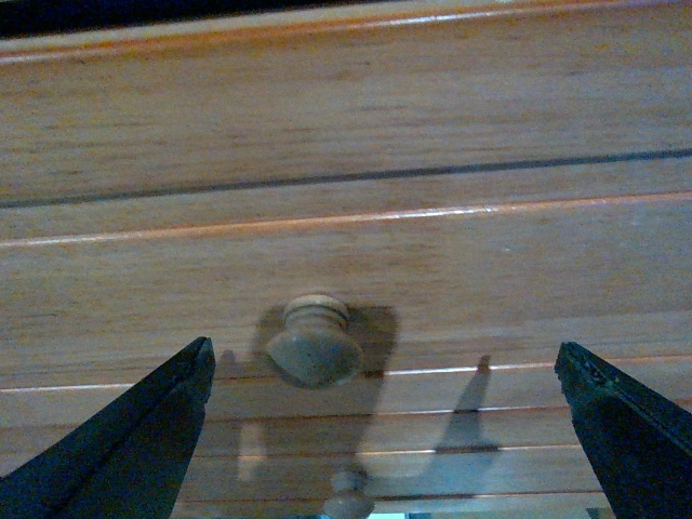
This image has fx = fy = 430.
Q1. How far left or right of the fingertips is the round wooden knob at pixel (314, 354), in millimeters? Number only. Positive means right.
A1. -16

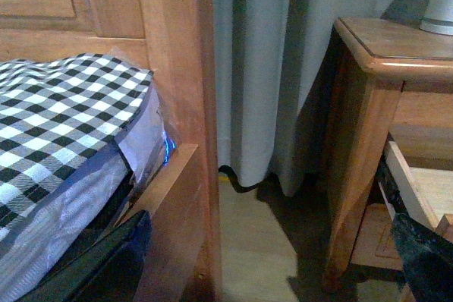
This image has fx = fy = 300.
Q2. How far left or right of the fingertips is the checked cover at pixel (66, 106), in millimeters? Number only. Positive means right.
A2. -150

